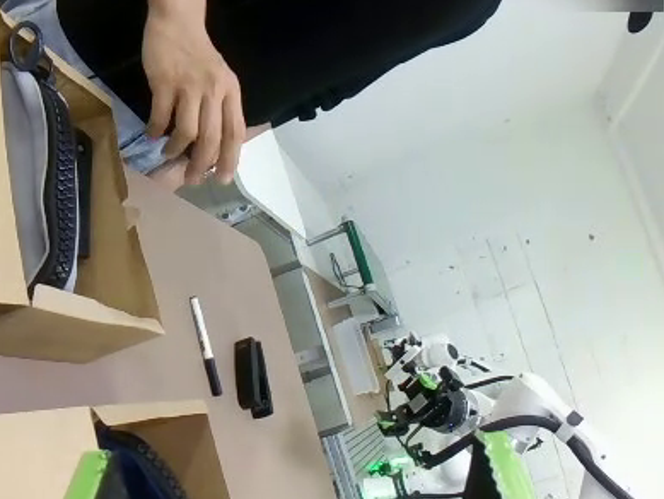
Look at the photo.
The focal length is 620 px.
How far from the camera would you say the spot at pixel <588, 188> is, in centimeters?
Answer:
334.2 centimeters or so.
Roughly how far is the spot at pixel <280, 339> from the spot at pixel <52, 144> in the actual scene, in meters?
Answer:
0.775 meters or so.
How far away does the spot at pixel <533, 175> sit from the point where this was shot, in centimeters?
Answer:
Close to 341.6 centimeters.
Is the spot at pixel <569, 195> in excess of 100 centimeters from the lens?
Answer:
yes
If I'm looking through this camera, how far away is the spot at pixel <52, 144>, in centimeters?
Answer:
It's roughly 41.7 centimeters from the lens.
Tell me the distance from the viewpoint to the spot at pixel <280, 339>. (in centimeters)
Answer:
It's 114.3 centimeters away.
